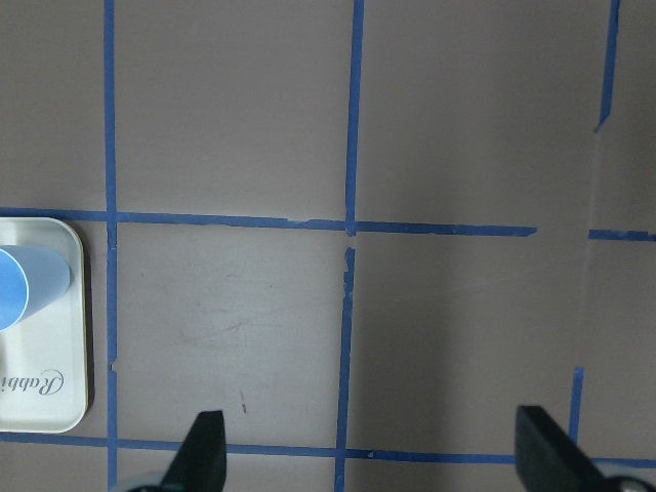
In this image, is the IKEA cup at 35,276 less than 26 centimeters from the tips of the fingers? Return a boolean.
False
